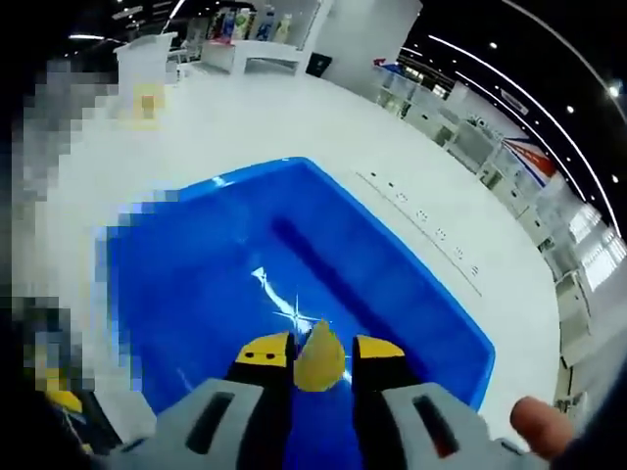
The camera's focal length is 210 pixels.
In camera coordinates, the blue box @ x=392, y=274 has a depth of 13.8cm.
From the lens, the white table @ x=294, y=127 is about 36.7cm away.
Point x=164, y=246 lies at roughly 11.0cm from the camera.
Seen from the camera, point x=375, y=80 lies at a depth of 191.9cm.
For point x=372, y=70 versus point x=179, y=369, the deeper object is point x=372, y=70.
